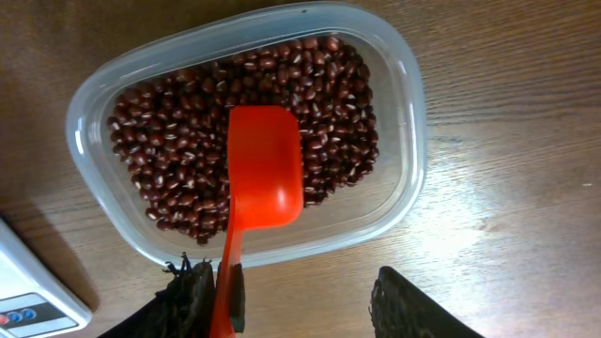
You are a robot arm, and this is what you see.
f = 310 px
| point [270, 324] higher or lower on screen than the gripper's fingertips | lower |
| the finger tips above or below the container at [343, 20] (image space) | below |
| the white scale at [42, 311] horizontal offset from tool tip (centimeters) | left by 22 |
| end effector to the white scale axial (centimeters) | 12 |
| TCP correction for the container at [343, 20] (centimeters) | right by 2; up by 7 |
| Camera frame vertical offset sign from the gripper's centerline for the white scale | down |
